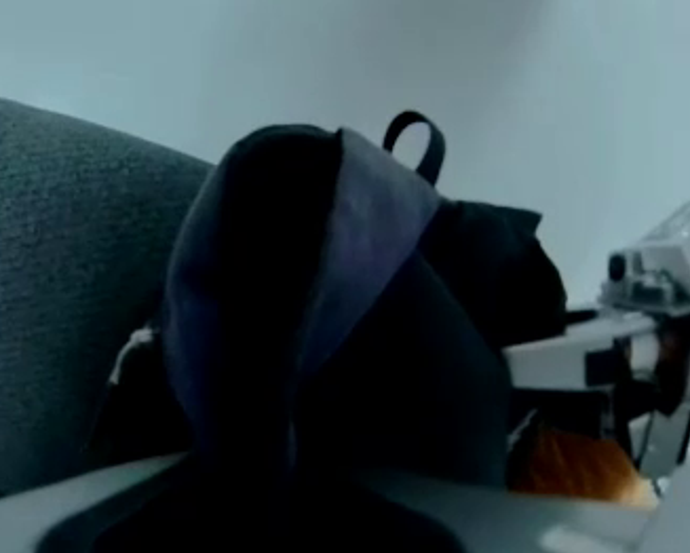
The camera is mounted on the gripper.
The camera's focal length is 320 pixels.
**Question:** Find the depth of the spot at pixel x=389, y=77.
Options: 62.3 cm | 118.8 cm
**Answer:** 62.3 cm

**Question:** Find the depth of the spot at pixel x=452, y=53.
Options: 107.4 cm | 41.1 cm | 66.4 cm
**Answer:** 66.4 cm

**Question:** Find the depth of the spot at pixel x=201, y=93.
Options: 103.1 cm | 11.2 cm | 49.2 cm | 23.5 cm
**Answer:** 49.2 cm

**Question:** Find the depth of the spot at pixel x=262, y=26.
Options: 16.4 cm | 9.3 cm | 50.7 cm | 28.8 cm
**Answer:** 50.7 cm

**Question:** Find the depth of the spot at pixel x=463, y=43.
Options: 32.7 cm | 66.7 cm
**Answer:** 66.7 cm

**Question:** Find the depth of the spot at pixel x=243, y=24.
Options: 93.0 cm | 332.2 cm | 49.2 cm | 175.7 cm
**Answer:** 49.2 cm

